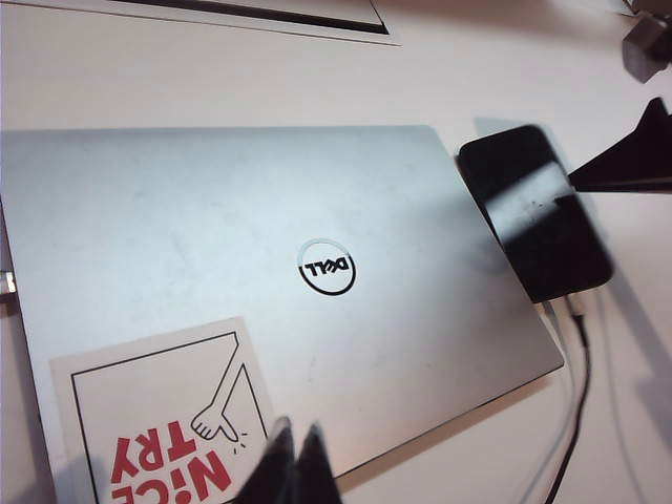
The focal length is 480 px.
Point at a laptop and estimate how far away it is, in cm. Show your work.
Pixel: (343, 238)
Endpoints: (20, 304), (527, 298)
Size in the image = √((527 − 20)² + (304 − 298)²) = 507 px
Real size ≈ 32.7 cm
Distance = focal length × real size ÷ size in the image = 480 × 32.7 ÷ 507 = 31.0 cm
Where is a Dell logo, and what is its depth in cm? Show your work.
Pixel: (326, 263)
Endpoints: (304, 244), (349, 288)
Size in the image = √((349 − 304)² + (288 − 244)²) = 63 px
Real size ≈ 4.0 cm
Distance = focal length × real size ÷ size in the image = 480 × 4.0 ÷ 63 = 30.5 cm
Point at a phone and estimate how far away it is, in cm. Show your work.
Pixel: (517, 181)
Endpoints: (492, 135), (575, 291)
Size in the image = √((575 − 492)² + (291 − 135)²) = 177 px
Real size ≈ 16.9 cm
Distance = focal length × real size ÷ size in the image = 480 × 16.9 ÷ 177 = 45.8 cm
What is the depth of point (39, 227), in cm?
24.0
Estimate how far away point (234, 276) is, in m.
0.273
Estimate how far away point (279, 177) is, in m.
0.323
